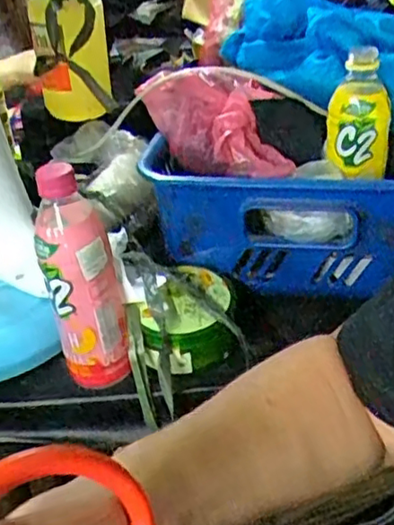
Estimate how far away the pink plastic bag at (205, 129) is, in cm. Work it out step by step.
Edges: (137, 96), (280, 96)
Real span: about 14.9 cm
Span in the image = 280 - 137 = 143 px
Focal length: about 630 px
Depth = focal length * real span / span in the image = 630 * 14.9 / 143 = 65.6 cm
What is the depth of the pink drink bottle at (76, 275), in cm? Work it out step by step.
Edges: (49, 161), (110, 386)
Real span: about 20.3 cm
Span in the image = sqrt((110 - 49)^2 + (386 - 161)^2) = 233 px
Depth = focal length * real span / span in the image = 630 * 20.3 / 233 = 54.9 cm
